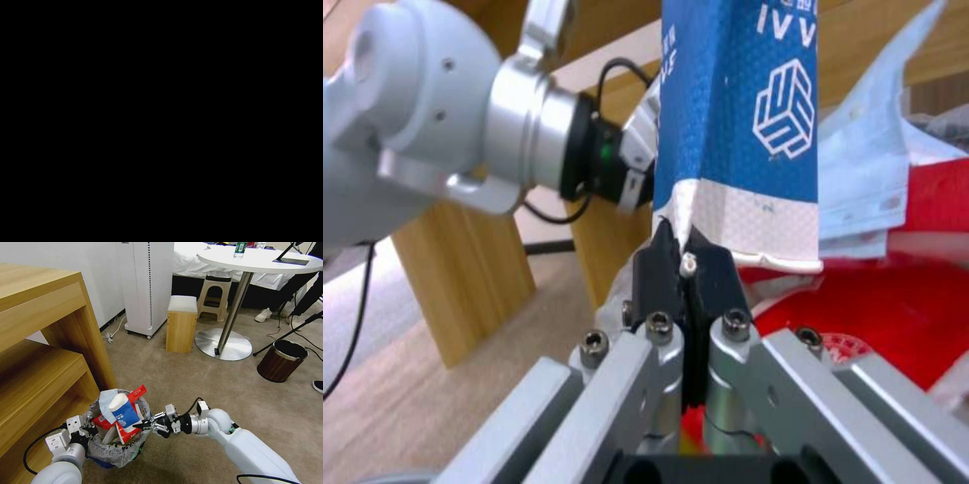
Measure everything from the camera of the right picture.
Measure the straight-line distance from the spot at (497, 306) to the spot at (525, 343). (in millimeters) 199
Measure the straight-line distance from the spot at (879, 34) to the spot at (521, 308). (in millimeters) 1205
Measure the straight-line distance from the spot at (495, 303) to the spot at (604, 24). (in millimeters) 793
I need to know: is the spot at (521, 308) over 800 mm from the camera? (yes/no) Yes
Is it the spot at (604, 24) or the spot at (497, 306) that's closer to the camera? spot at (604, 24)
Quick one: the spot at (525, 343) nearer the lens than the spot at (879, 34)? (yes/no) No
